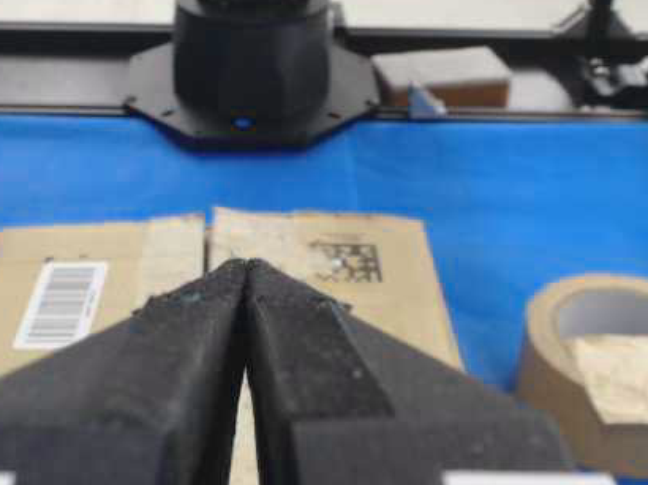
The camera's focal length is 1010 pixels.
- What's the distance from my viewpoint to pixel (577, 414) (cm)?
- 49.5 cm
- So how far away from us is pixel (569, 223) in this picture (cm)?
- 71.6 cm
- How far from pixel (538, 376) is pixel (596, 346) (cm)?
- 3.4 cm
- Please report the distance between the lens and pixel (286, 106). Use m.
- 0.791 m
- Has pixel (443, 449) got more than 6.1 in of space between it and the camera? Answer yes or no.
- no
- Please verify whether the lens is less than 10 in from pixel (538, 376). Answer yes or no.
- no
